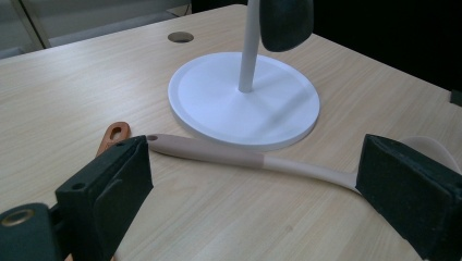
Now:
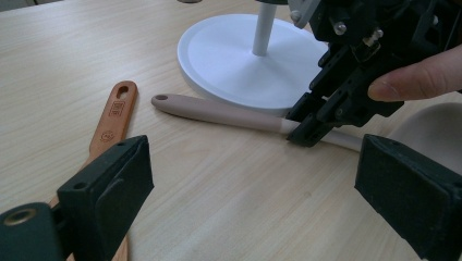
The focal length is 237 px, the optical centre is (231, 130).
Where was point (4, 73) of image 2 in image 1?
[7, 118]
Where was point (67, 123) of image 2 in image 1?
[62, 165]
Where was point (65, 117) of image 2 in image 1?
[62, 159]
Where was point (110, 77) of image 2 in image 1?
[105, 118]
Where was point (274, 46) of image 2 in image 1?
[258, 81]
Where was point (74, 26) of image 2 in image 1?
[73, 69]
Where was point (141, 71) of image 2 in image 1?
[133, 111]
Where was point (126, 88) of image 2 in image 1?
[119, 129]
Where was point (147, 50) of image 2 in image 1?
[140, 90]
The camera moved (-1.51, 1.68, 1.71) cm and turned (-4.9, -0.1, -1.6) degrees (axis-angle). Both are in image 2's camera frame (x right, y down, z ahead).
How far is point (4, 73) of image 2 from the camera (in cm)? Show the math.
In image 1: (7, 118)
Lens distortion: small
Corrected for the turn = (7, 118) rotated by (4.9, 0.1, 1.6) degrees = (6, 91)
Disparity in y = 91 - 73 = 18 px
Pixels from centre = 91 - 130 = -39 px
Depth = (focal length * move down - pixels from centre * move ahead) / disparity = (237 * 1.68 - (-39) * 1.71) / 18 = (398.16 - (-66.69)) / 18 = 464.85 / 18 = 25.8 cm
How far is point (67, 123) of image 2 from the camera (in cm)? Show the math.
In image 1: (62, 165)
Lens distortion: small
Corrected for the turn = (62, 165) rotated by (4.9, 0.1, 1.6) degrees = (63, 140)
Disparity in y = 140 - 123 = 17 px
Pixels from centre = 140 - 130 = 10 px
Depth = (focal length * move down - pixels from centre * move ahead) / disparity = (237 * 1.68 - 10 * 1.71) / 17 = (398.16 - 17.1) / 17 = 381.06 / 17 = 22.4 cm
